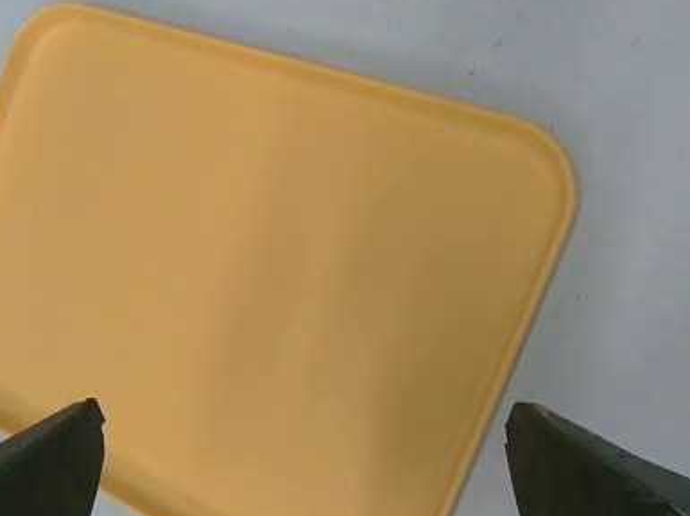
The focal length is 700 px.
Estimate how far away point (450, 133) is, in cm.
30.4
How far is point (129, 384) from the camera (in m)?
0.347
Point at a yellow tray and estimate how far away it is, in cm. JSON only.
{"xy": [287, 260], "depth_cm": 32.5}
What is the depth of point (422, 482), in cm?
29.3
